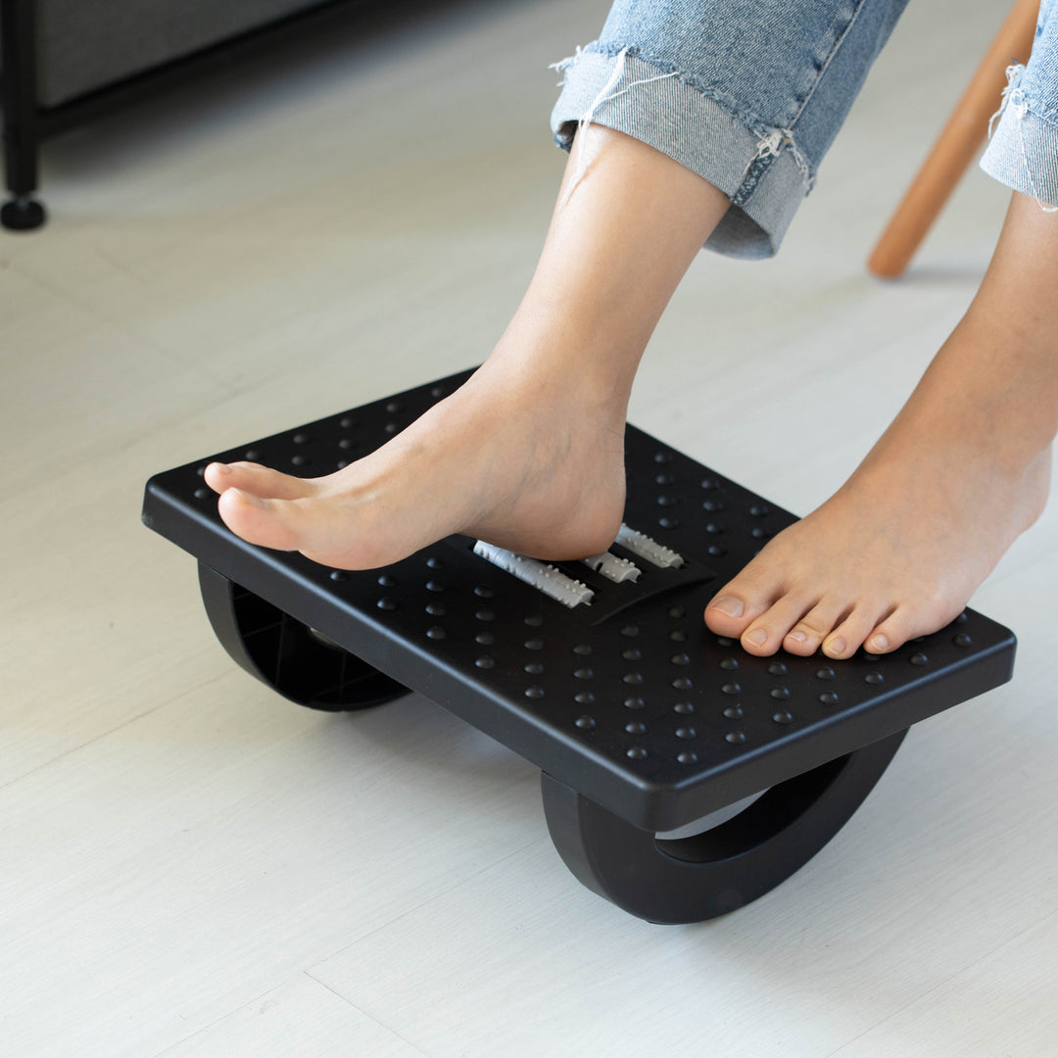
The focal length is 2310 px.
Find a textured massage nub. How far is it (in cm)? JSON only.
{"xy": [537, 574], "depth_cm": 125.8}
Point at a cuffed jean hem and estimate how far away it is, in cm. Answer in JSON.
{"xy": [691, 144], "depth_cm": 125.2}
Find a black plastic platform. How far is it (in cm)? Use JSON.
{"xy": [594, 671], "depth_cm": 118.6}
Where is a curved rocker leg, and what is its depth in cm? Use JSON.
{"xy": [715, 850], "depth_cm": 124.3}
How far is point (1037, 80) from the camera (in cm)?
125.9
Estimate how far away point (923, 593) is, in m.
1.257
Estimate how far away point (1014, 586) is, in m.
1.549
